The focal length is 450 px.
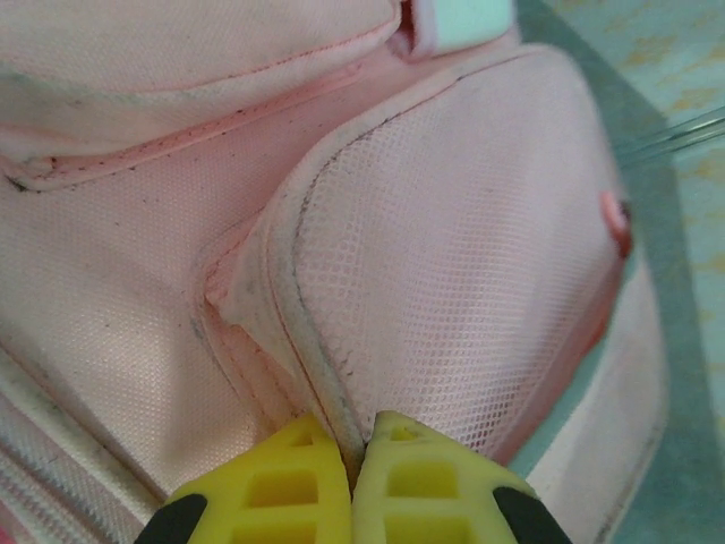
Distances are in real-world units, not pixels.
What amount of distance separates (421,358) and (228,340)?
0.04 metres

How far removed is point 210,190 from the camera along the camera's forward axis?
10.9 centimetres

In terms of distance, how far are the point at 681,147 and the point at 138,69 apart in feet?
2.62

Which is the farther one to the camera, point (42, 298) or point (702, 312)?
point (702, 312)

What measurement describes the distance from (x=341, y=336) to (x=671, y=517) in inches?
19.85

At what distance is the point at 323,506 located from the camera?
0.06 m

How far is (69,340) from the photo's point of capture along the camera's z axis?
0.285 feet

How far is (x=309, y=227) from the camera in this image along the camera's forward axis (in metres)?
0.09

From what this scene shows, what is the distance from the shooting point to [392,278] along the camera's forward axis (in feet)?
0.33

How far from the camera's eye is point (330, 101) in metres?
0.13

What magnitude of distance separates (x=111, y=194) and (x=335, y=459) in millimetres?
74

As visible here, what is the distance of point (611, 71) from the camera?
1.756 ft

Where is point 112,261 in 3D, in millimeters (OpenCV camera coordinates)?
(-52, -3, 94)

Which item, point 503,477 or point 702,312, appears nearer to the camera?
point 503,477

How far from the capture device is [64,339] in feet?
0.28

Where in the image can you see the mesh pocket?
(465, 272)

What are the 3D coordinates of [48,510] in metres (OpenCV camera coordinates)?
(-0.058, 0.044, 0.083)

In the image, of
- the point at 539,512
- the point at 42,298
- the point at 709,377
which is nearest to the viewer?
the point at 539,512
